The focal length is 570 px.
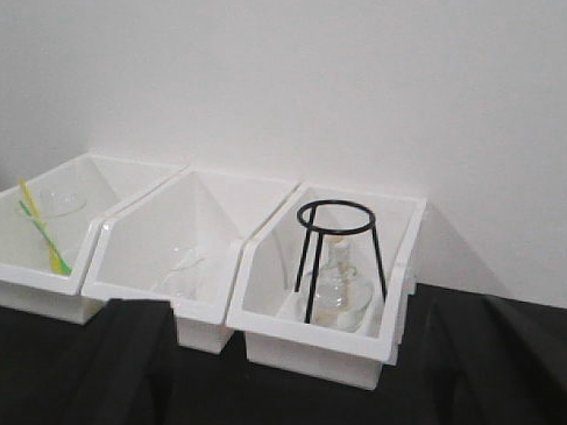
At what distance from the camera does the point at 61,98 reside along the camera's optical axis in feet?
2.62

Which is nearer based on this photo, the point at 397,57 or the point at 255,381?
the point at 255,381

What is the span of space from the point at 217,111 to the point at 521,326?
0.66 m

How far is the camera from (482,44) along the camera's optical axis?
0.60 m

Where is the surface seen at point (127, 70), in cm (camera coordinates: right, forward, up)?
(-20.2, 74.9, 18.4)

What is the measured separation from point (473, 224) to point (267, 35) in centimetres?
32.9

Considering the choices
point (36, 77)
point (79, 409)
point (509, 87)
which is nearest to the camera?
point (79, 409)

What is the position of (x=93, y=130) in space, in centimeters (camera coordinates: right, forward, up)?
(-26.1, 80.4, 11.3)

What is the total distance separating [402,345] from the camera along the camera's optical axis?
0.61 m

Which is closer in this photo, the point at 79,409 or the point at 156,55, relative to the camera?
the point at 79,409

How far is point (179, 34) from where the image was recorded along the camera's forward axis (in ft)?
2.31

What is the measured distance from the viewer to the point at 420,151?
0.67m

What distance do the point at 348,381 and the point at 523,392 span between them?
19.30 inches

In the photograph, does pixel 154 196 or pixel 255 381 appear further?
pixel 154 196

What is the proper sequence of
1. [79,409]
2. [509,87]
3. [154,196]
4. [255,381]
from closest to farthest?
[79,409]
[255,381]
[509,87]
[154,196]

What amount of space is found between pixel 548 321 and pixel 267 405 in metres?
0.34

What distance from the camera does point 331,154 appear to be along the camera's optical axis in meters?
0.70

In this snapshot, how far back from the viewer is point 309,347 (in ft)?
1.78

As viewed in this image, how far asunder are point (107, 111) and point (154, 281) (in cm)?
25.2

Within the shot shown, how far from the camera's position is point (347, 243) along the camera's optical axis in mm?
602

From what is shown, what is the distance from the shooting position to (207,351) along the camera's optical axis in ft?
1.97

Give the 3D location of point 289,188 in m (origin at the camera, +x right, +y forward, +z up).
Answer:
(0.008, 0.715, 0.030)

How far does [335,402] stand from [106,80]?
50.2 cm
